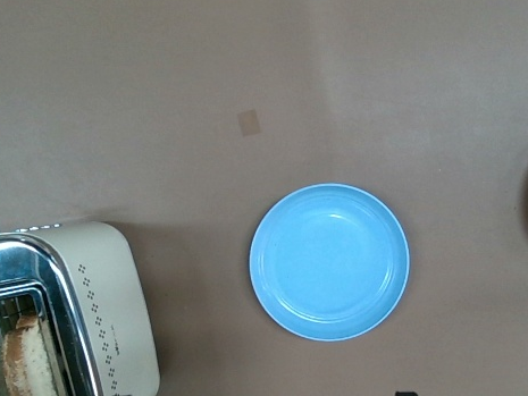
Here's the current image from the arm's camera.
Which way should the camera pan to push the toaster out of the frame as quickly as possible: left or right? Answer: Right
If the goal is to get the toaster nearer the photo's vertical midline, should I tap its left or right side? Answer: Left
